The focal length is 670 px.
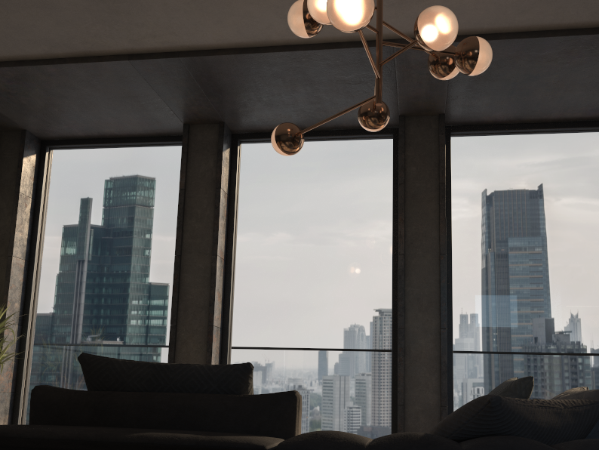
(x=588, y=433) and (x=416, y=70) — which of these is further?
(x=416, y=70)

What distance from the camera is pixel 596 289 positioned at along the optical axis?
17.6 ft

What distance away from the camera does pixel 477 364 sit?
17.6ft

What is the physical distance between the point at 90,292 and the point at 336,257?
229 centimetres

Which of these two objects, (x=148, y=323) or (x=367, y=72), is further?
(x=148, y=323)

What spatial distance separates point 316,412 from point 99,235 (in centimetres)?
259

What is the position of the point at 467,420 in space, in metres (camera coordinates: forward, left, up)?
(1.60, -0.41, -0.48)

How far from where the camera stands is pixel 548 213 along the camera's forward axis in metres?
5.58

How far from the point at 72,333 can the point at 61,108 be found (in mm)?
1998

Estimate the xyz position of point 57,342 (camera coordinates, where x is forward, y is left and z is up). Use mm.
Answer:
(6064, 2211, -1074)

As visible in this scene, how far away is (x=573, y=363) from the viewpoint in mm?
5252

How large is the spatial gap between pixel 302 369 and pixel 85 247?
235cm

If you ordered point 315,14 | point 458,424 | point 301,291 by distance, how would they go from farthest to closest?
point 301,291, point 315,14, point 458,424

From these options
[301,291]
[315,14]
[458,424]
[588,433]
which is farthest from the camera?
[301,291]

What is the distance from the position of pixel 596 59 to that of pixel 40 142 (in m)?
4.94

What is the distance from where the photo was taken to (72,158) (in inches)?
256

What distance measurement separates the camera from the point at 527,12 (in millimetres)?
4247

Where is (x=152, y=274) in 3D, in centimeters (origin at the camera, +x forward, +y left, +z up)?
(607, 134, -45)

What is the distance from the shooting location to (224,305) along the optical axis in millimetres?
5830

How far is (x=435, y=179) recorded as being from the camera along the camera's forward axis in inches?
218

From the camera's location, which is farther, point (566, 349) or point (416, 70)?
point (566, 349)

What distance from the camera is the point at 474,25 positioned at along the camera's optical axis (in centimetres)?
441

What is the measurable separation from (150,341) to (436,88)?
3.25 metres
